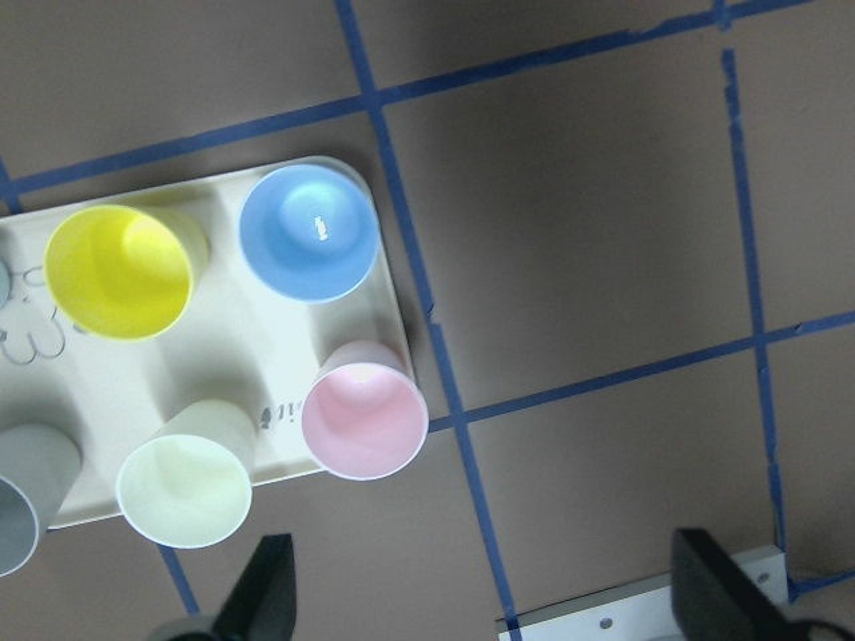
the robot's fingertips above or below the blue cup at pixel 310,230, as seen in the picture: below
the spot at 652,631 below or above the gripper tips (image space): below
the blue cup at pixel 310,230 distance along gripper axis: 233 mm
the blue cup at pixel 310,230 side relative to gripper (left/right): left
